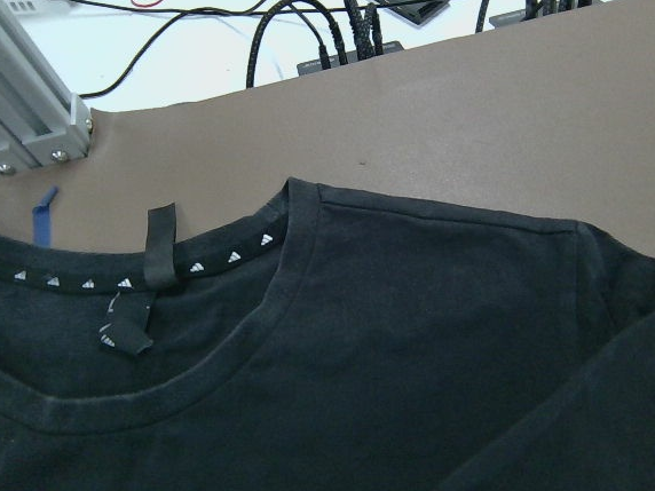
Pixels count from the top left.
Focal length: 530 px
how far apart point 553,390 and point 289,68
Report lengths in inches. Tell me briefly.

The estimated distance from point 289,68 to point 553,390 is 14.9 inches.

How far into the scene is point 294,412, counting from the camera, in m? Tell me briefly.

Looking through the camera, point 294,412 is about 0.234 meters away.

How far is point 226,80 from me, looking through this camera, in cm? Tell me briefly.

The range from the camera to point 226,80 is 49.9 centimeters.

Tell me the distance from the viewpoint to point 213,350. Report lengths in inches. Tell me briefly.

The distance between the lens and point 213,350 is 9.8 inches.

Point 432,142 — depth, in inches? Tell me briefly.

Point 432,142 lies at roughly 11.8 inches from the camera.

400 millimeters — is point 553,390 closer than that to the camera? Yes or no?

Yes

